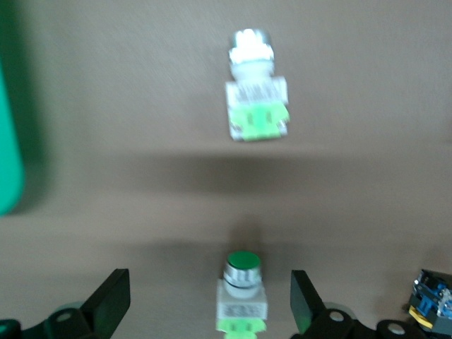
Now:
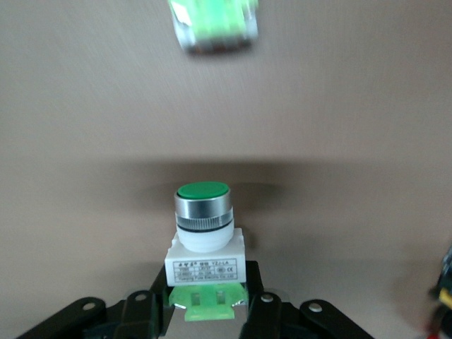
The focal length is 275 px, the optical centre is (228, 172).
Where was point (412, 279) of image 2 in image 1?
[389, 297]
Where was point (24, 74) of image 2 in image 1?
[119, 149]
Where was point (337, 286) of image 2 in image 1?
[334, 300]
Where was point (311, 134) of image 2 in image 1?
[320, 194]
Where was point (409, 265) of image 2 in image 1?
[388, 287]
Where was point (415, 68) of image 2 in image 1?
[396, 150]
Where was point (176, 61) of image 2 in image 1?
[226, 142]
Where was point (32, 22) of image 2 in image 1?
[128, 115]
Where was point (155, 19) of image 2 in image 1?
[213, 114]
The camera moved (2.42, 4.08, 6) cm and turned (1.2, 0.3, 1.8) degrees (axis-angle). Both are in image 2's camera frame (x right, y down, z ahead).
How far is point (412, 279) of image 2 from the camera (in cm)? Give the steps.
In image 1: (389, 297)
Lens distortion: small
With the camera's turn undone = (389, 297) rotated by (-1.2, -0.3, -1.8) degrees = (393, 298)
Disparity in x = 393 - 412 = -19 px
Pixels from centre = 393 - 228 = 165 px
Depth = (focal length * move right - pixels from centre * move ahead) / disparity = (275 * 2.42 - 165 * 6) / (-19) = (665.5 - 990) / (-19) = -324.5 / (-19) = 17.1 cm
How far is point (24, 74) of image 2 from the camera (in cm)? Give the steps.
In image 1: (119, 149)
Lens distortion: small
With the camera's turn undone = (119, 149) rotated by (-1.2, -0.3, -1.8) degrees = (117, 158)
Disparity in x = 117 - 24 = 93 px
Pixels from centre = 117 - 228 = -111 px
Depth = (focal length * move right - pixels from centre * move ahead) / disparity = (275 * 2.42 - (-111) * 6) / 93 = (665.5 - (-666)) / 93 = 1331.5 / 93 = 14.3 cm
